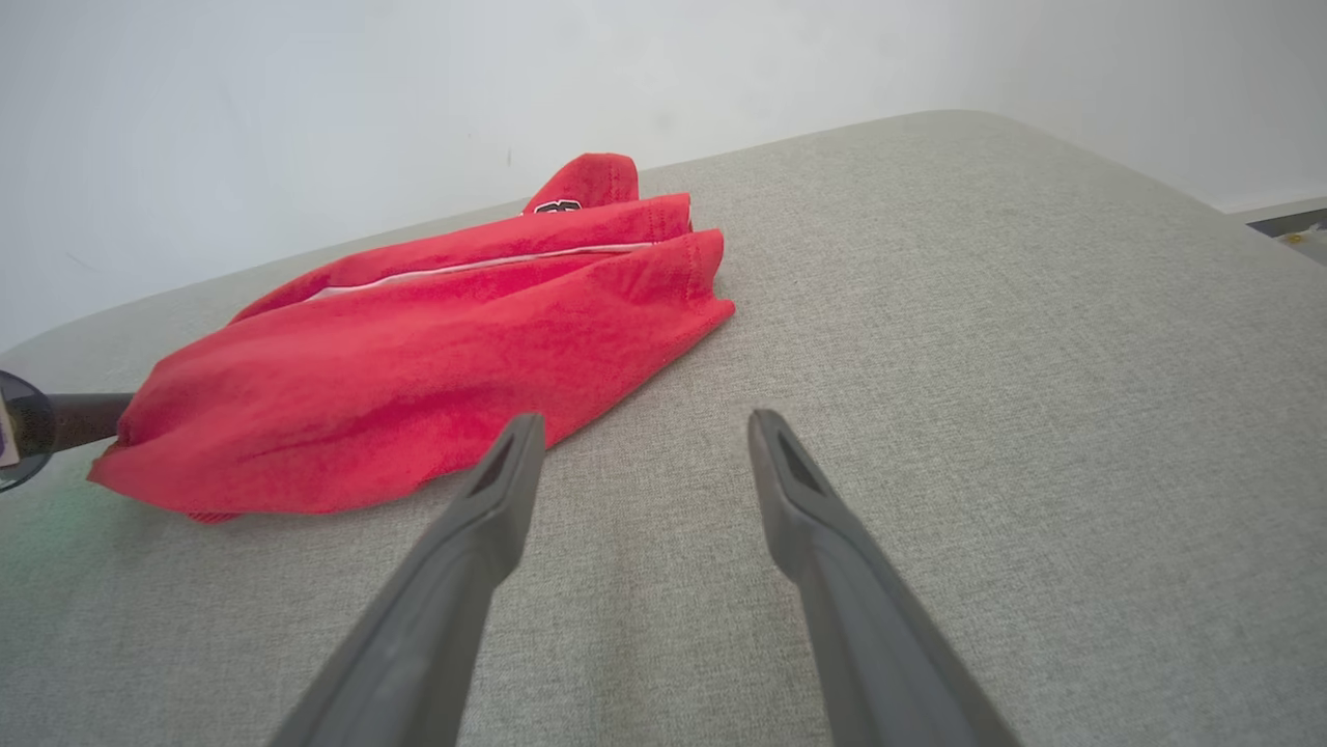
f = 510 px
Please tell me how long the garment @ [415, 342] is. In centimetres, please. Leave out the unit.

26.8

